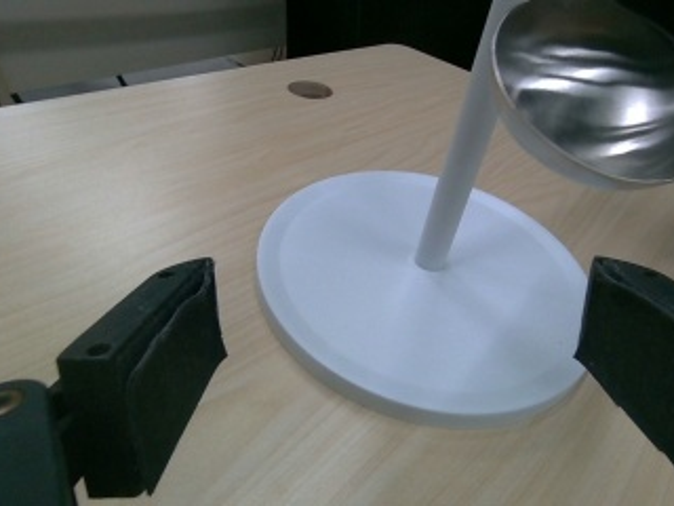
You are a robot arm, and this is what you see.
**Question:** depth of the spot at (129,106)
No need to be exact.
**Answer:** Approx. 41 cm

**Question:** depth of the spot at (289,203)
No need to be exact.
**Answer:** Approx. 31 cm

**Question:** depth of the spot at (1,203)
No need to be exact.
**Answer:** Approx. 29 cm

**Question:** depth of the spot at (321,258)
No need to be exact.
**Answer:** Approx. 27 cm

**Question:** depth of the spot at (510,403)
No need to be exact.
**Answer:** Approx. 21 cm

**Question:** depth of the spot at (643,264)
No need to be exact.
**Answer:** Approx. 33 cm

